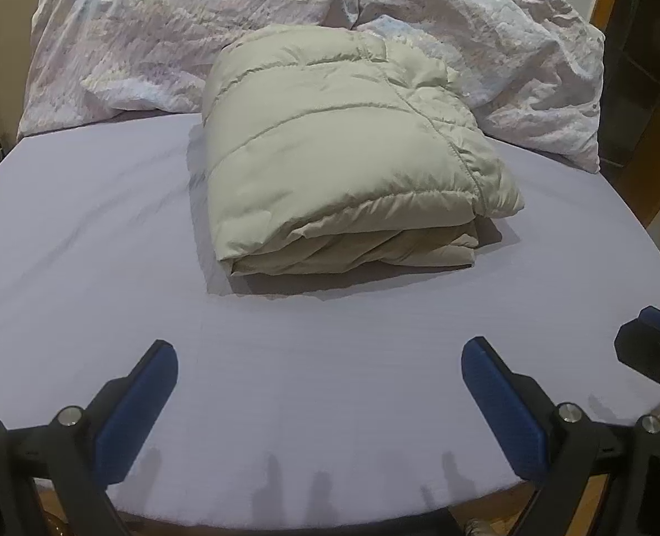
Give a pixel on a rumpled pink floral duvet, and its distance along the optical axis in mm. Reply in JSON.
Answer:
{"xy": [268, 8], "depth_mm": 397}

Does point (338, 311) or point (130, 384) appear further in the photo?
point (338, 311)

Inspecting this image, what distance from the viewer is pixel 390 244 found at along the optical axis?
0.940 feet

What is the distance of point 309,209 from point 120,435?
0.598 ft

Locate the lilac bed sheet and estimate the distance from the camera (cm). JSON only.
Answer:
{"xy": [101, 308], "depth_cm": 23.2}

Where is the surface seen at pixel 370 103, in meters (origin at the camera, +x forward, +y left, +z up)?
(0.274, -0.037, 0.144)

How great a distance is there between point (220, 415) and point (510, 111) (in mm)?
632

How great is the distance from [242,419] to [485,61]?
1.970ft

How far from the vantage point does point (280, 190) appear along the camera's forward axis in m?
0.234

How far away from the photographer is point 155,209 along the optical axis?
12.20 inches

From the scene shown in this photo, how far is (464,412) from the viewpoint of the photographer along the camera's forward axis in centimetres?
22.7

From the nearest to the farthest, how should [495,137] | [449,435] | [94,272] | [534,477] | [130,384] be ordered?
[534,477], [130,384], [449,435], [94,272], [495,137]

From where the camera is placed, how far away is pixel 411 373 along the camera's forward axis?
24.4 centimetres

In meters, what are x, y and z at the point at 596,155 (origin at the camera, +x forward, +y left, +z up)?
(0.553, -0.589, 0.237)

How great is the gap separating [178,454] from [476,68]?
63.9 centimetres

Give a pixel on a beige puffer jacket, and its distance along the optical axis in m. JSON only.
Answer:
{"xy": [346, 153], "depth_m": 0.238}

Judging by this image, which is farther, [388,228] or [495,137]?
[495,137]

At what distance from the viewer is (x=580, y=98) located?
513mm

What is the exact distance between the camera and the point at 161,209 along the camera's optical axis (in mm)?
311

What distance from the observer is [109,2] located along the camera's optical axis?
32.4cm
